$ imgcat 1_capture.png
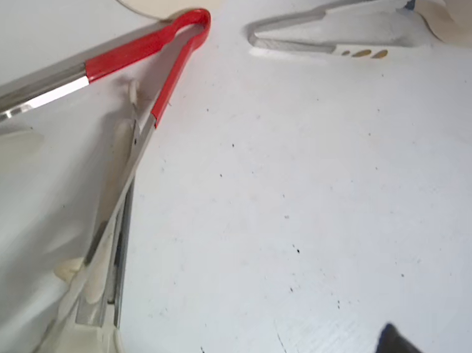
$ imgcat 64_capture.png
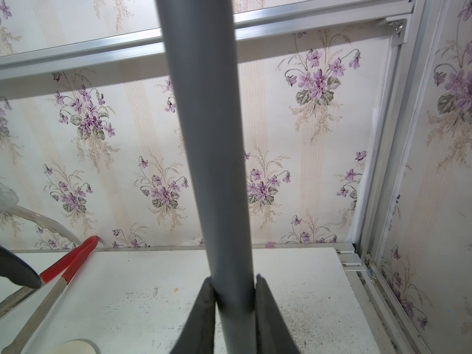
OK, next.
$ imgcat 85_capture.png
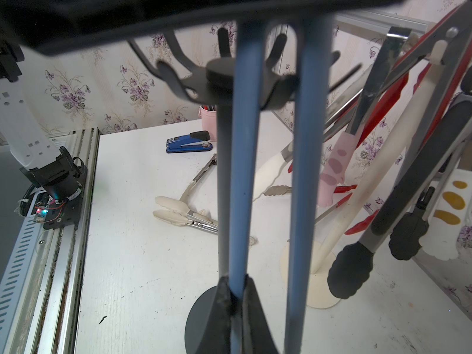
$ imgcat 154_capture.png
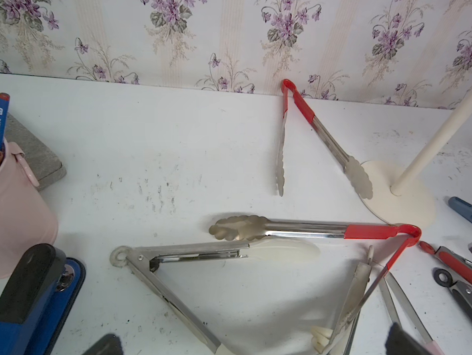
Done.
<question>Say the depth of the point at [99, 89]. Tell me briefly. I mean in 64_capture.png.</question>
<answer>Close to 379 mm.</answer>
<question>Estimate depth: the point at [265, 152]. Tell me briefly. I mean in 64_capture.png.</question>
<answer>Somewhere near 398 mm.</answer>
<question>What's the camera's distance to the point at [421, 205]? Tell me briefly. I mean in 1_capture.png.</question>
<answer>Roughly 406 mm from the viewpoint.</answer>
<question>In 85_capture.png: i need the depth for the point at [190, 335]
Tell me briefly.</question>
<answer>Maybe 352 mm.</answer>
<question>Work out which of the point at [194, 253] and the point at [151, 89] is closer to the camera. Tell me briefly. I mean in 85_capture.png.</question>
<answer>the point at [194, 253]</answer>
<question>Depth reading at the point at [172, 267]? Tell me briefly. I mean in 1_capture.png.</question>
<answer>Approximately 317 mm.</answer>
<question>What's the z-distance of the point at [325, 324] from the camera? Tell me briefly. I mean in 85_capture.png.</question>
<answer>376 mm or so.</answer>
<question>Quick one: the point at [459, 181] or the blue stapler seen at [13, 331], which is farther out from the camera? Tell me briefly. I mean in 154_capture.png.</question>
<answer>The point at [459, 181] sits farther back.</answer>
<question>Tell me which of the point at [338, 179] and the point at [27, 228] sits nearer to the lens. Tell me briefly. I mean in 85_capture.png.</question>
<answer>The point at [338, 179].</answer>
